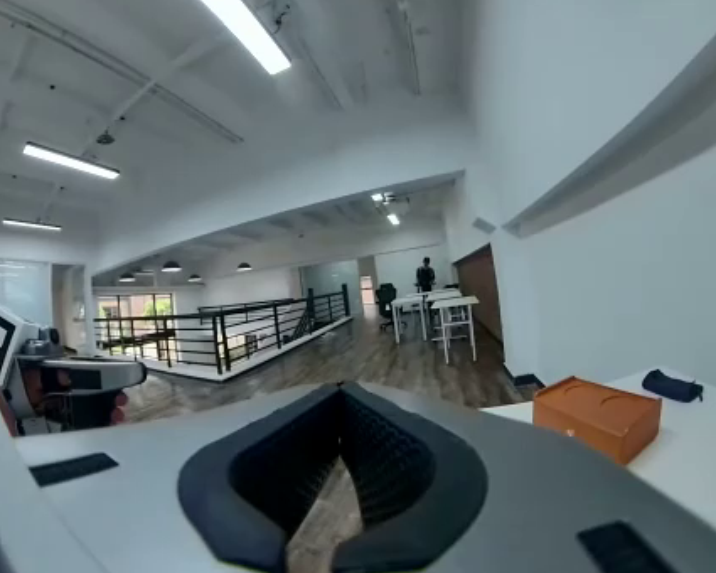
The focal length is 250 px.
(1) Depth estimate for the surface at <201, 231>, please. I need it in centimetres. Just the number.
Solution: 320.3
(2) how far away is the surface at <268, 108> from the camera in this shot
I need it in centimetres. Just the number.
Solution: 250.9
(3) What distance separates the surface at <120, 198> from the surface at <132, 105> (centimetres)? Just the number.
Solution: 309.1
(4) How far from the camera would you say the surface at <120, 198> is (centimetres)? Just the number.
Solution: 380.6
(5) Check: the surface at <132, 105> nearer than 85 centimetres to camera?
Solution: no
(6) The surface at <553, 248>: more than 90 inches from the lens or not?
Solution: no
